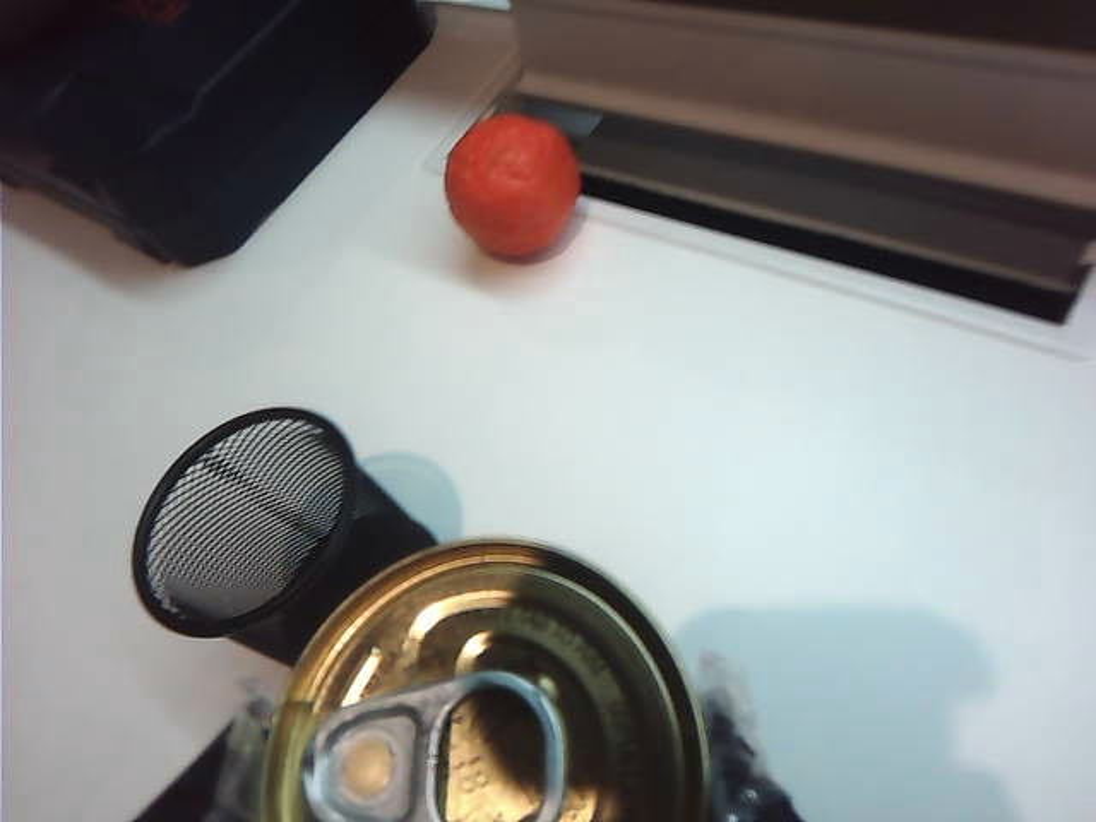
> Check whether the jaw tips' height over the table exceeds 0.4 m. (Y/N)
N.
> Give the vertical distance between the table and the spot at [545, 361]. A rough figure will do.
0.00 m.
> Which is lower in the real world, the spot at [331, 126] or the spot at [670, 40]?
The spot at [331, 126].
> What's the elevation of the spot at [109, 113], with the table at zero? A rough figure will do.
0.09 m.
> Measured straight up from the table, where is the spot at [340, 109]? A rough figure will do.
0.02 m.
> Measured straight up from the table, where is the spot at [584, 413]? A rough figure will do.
0.00 m.
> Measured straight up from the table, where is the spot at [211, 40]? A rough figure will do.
0.09 m.
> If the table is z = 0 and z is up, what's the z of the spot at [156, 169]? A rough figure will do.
0.08 m.
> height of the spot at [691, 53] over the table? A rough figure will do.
0.03 m.
